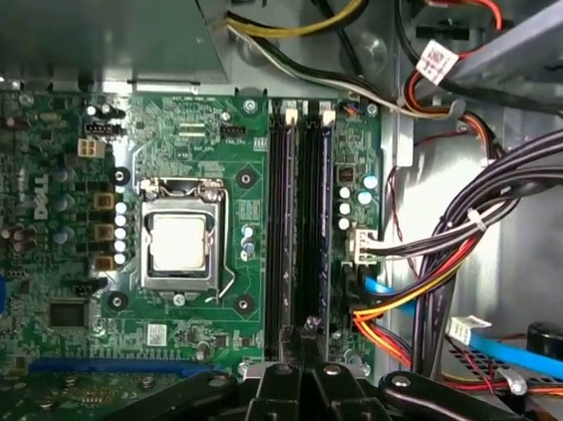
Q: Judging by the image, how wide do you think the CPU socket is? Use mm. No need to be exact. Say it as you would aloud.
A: Forty-nine millimetres
